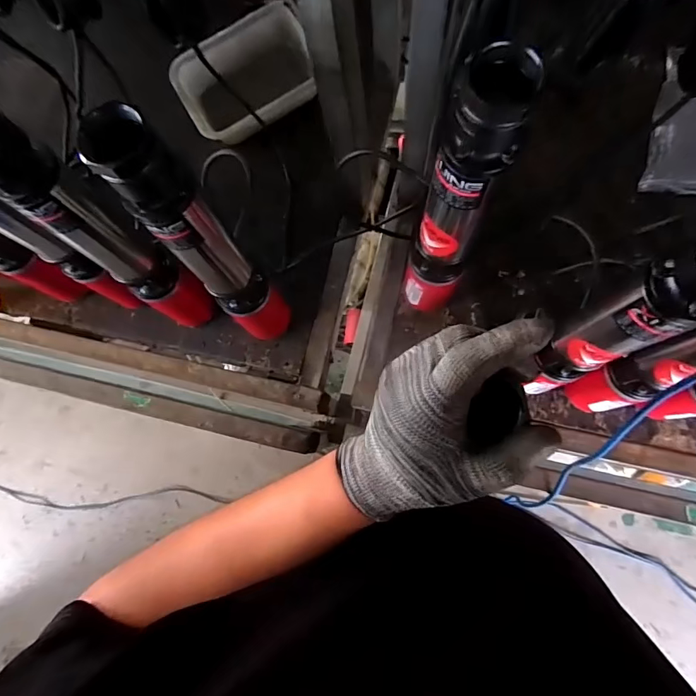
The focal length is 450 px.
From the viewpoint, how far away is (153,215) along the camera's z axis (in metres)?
0.397

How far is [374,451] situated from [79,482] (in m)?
1.587

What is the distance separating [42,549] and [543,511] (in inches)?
65.41

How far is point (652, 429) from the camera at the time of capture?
66.6cm

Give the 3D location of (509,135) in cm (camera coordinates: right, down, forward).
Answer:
(12.4, -16.2, 34.9)

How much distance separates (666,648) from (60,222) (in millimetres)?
1847

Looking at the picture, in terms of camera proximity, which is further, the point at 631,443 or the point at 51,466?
the point at 51,466

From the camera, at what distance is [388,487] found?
0.300 meters

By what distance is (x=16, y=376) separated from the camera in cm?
79.7

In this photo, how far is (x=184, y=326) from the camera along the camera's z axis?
2.514 ft

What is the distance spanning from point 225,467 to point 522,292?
1.230 meters

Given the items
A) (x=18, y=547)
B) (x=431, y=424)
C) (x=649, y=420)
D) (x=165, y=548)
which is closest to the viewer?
(x=431, y=424)

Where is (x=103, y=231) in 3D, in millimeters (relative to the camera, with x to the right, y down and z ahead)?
(-272, -129, 503)

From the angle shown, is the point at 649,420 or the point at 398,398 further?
the point at 649,420

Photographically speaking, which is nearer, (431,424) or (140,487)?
(431,424)

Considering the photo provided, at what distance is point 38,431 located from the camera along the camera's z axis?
5.096ft

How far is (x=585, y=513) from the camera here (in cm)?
139.1

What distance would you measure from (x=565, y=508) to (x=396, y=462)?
136.0cm

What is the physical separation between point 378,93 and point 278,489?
0.734m

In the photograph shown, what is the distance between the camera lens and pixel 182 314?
72.3 centimetres

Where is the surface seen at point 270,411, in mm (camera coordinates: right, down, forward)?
(-253, 209, 1449)

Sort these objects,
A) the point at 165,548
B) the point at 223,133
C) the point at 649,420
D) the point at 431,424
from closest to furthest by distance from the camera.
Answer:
the point at 431,424
the point at 165,548
the point at 649,420
the point at 223,133

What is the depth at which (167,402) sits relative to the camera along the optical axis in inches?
29.39
